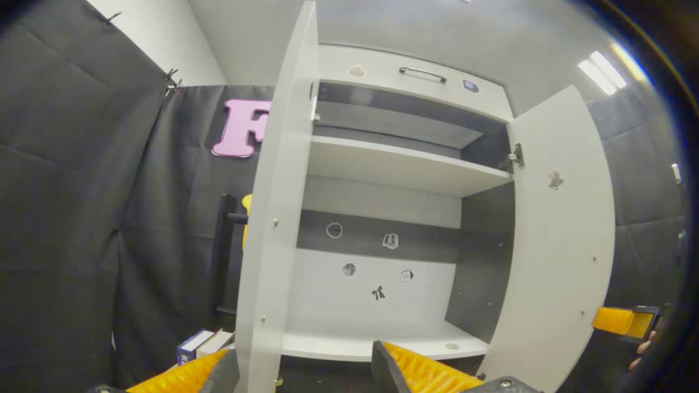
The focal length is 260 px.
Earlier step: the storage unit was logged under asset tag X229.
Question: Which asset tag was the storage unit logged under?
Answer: X229

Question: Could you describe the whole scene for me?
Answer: A white cabinet stands with both of its doors open, showing mostly empty shelves with a few stickers on the back panel. Dark cloth hangs around it, with a pink letter on the left, and orange gripper fingers reach in from the bottom edge. Bright ceiling lights shine at the upper right.

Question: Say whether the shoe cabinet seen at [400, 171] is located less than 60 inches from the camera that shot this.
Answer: Yes

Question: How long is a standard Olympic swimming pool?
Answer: 50 meters

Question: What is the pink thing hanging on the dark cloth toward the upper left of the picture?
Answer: A letter F

